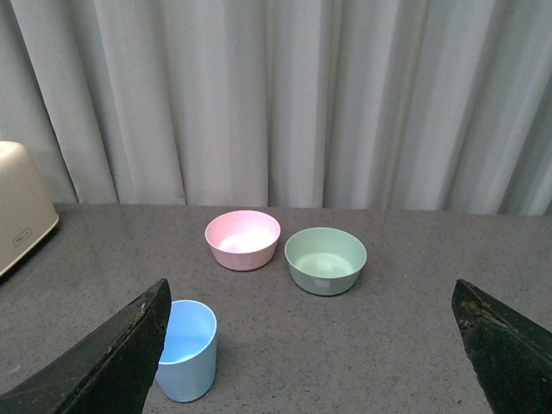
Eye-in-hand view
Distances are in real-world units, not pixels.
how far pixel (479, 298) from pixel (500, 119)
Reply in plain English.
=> A string stretched from pixel (479, 298) to pixel (500, 119) would measure 0.671 m.
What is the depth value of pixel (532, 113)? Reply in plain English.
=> Measured from the camera, pixel (532, 113) is 0.594 m away.
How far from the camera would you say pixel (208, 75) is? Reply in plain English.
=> Relative to the camera, pixel (208, 75) sits at a depth of 0.580 m.
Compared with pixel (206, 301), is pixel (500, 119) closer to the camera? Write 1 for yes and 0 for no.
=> 0
